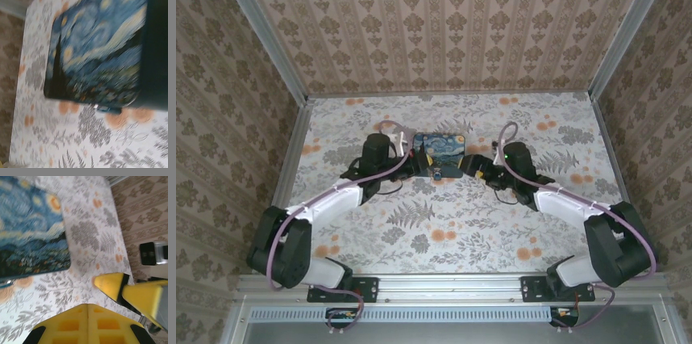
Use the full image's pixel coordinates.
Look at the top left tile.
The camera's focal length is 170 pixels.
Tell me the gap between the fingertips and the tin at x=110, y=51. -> 0.108 m.
